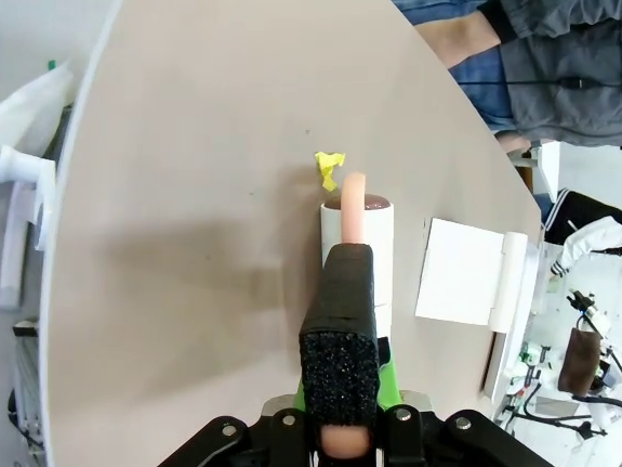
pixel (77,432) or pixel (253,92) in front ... Pixel (77,432)
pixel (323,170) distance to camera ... 0.251 m
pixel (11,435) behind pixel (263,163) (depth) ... 0.526 m
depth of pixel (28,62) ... 0.732 m
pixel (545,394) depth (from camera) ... 1.902 m
